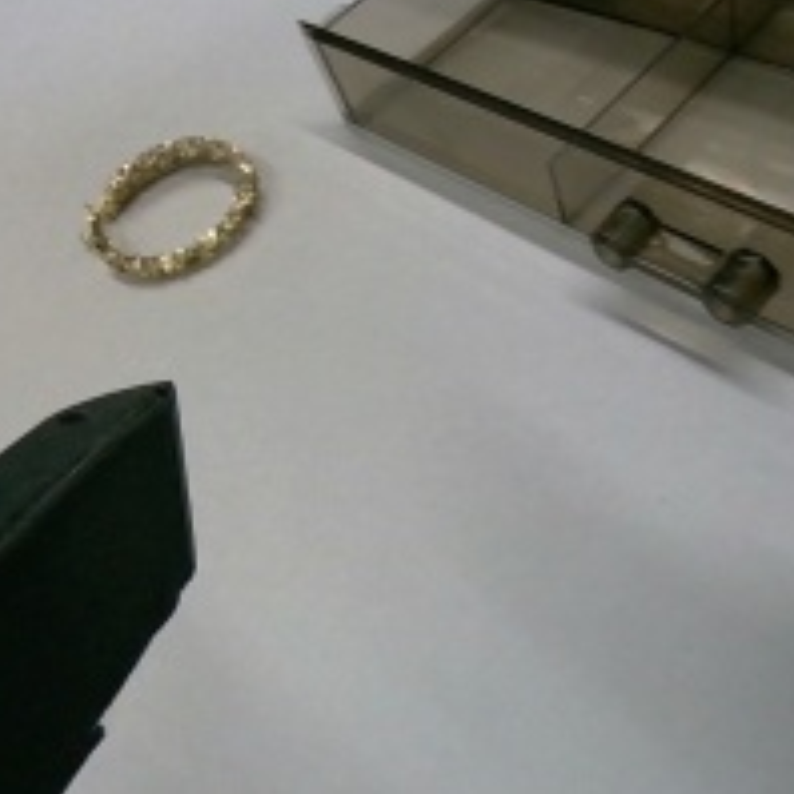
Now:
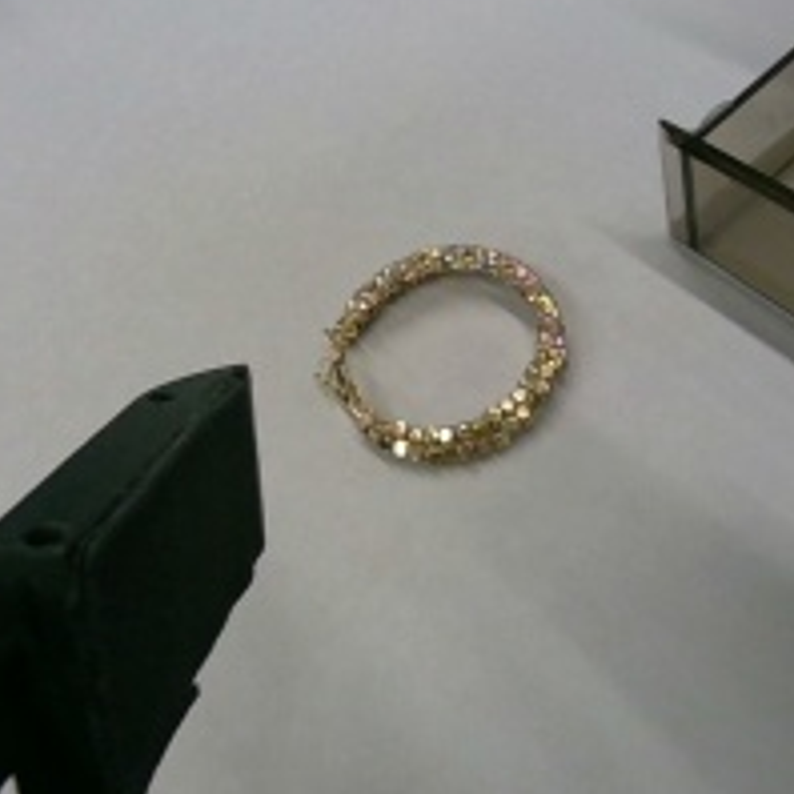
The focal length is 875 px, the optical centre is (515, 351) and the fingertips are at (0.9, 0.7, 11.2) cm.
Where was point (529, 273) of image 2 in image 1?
[238, 153]
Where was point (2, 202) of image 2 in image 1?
out of view
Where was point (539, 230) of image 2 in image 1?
[253, 130]
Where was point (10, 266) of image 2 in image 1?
out of view
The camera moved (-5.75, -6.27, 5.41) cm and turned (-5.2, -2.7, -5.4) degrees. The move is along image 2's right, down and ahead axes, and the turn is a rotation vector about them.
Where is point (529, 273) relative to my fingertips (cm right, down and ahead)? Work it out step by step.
In image 1: (238, 153)
Lens distortion: small
With the camera's turn undone = (238, 153) rotated by (5.2, 2.7, 5.4) degrees = (300, 47)
Shift in x = 300 - 529 = -229 px
Pixels from centre = 300 - 515 = -215 px
Depth = (focal length · move right - pixels from centre · move ahead) / shift = (875 · (-5.75) - (-215) · 5.41) / (-229) = (-5031.25 - (-1163.15)) / (-229) = -3868.1 / (-229) = 16.9 cm
Right of the camera = (x - centre x) · depth / focal length = (529 - 515) · 16.9 / 875 = 0.3 cm
Down from the camera = (y - centre y) · depth / focal length = (273 - 351) · 16.9 / 875 = -1.5 cm
From the fingertips = (right, down, depth) - fingertips = (0.3, -1.5, 16.9) - (0.9, 0.7, 11.2) = (-0.6, -2.2, 5.7) cm
If I closed now, would that point be between the fingertips? no
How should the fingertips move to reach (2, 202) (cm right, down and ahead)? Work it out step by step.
In image 1: out of view, so can't triangulate
Depth by eye ≈ 22.0 cm
Right of the camera = (x - centre x) · depth / focal length = (2 - 515) · 22.0 / 875 = -12.9 cm
Down from the camera = (y - centre y) · depth / focal length = (202 - 351) · 22.0 / 875 = -3.7 cm
From the fingertips = (right, down, depth) - fingertips = (-12.9, -3.7, 22.0) - (0.9, 0.7, 11.2) = (-13.8, -4.4, 10.8) cm
If I closed now, would that point be between the fingertips? no
